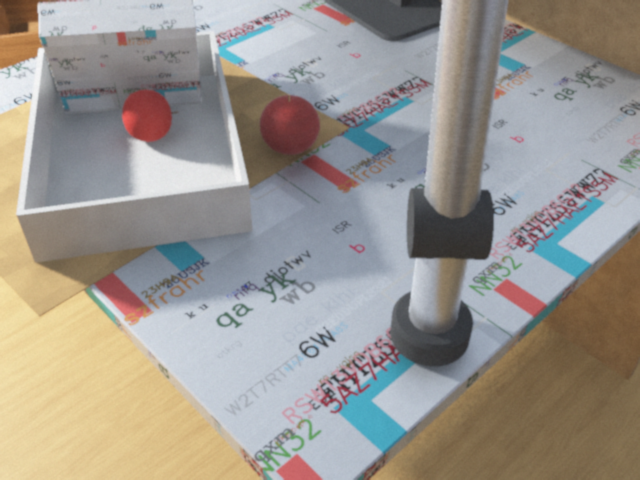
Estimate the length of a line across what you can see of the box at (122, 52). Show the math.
Real size: about 19.8 cm
Edges: (47, 58), (197, 48)
Size in the image = sqrt((197 - 47)^2 + (58 - 48)^2) = 150 px
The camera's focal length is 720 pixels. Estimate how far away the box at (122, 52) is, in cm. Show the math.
Depth = focal length * real size / size in the image = 720 * 19.8 / 150 = 95.0 cm
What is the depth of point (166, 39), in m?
0.957
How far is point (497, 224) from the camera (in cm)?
90.2
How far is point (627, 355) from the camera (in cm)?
147.4
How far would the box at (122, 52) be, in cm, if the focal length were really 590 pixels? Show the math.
Depth = focal length * real size / size in the image = 590 * 19.8 / 150 = 77.9 cm
